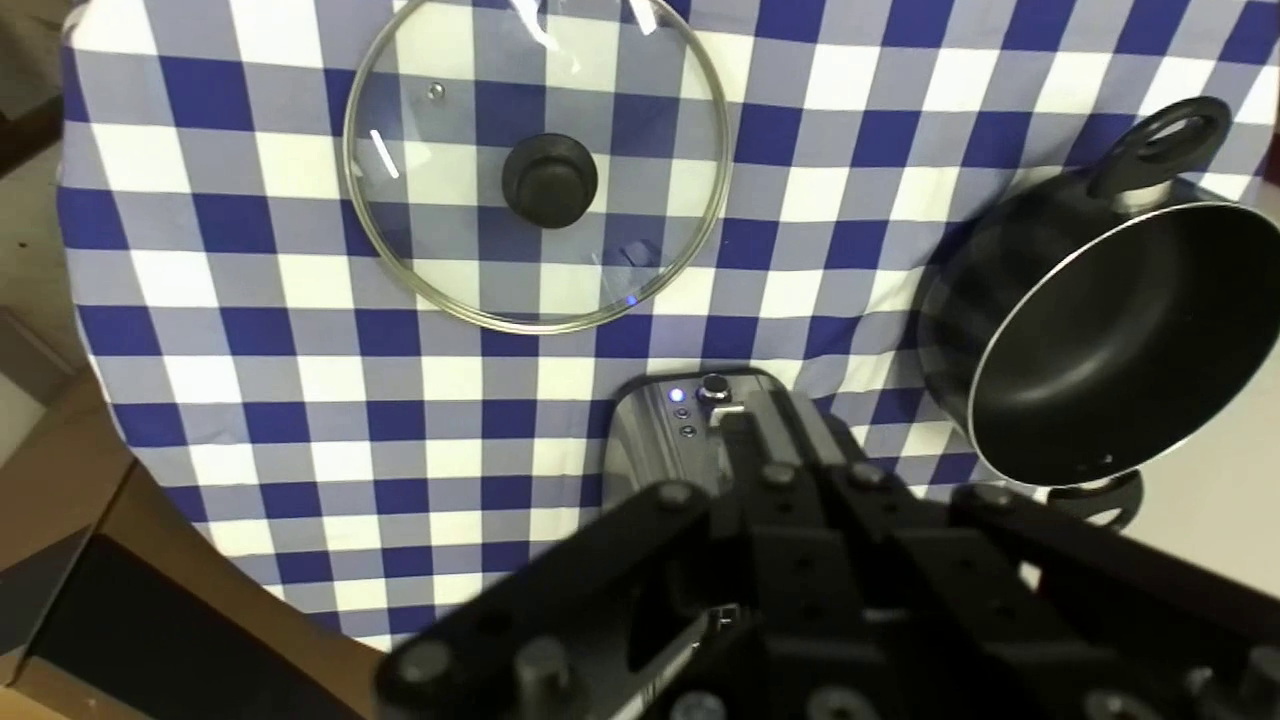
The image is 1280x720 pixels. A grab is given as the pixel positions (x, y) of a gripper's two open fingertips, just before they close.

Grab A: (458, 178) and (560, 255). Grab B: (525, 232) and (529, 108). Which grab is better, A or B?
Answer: B

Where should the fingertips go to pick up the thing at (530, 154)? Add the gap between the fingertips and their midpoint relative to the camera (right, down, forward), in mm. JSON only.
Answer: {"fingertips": [[485, 183], [611, 164]], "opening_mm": 81, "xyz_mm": [-58, -119, 466]}

